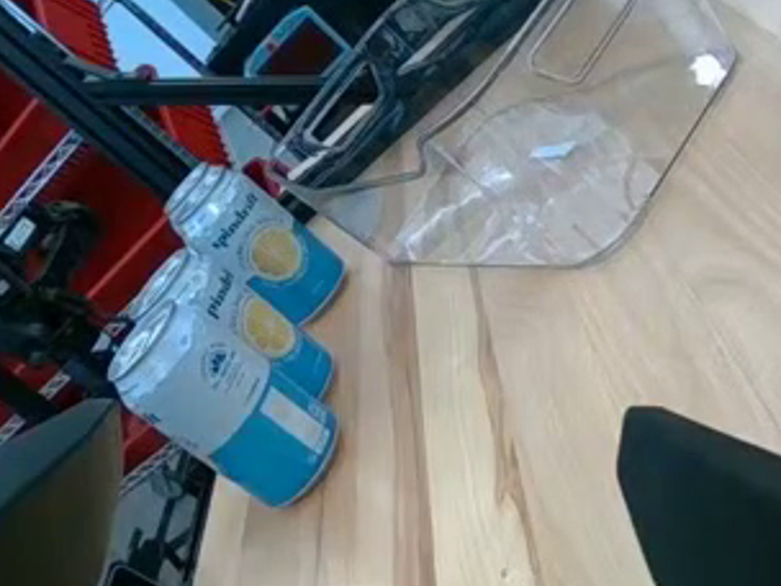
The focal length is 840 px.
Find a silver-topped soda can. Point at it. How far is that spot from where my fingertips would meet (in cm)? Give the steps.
Where the fingertips would meet: at (376, 426), depth ≈ 10.9 cm
Silver-topped soda can: at (204, 386), depth ≈ 42.8 cm
Ahead = object depth − fingertip depth = 42.8 − 10.9 = 31.9 cm
Right of the fingertips ≈ -5.7 cm
Down from the fingertips ≈ 3.4 cm
Total distance = √(ahead² + right² + down²) = √(31.9² + (-5.7)² + 3.4²) = 32.6 cm
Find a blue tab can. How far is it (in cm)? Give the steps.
Location: (193, 281)
Edge pixels: (149, 280), (329, 355)
Apparent span = √((329 − 149)² + (355 − 280)²) = 195 px
Real span ≈ 12.2 cm
Distance from the camera = focal length × real span / apparent span = 840 × 12.2 / 195 = 52.6 cm
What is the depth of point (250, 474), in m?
0.451
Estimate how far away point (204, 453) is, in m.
0.449
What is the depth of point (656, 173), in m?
0.395
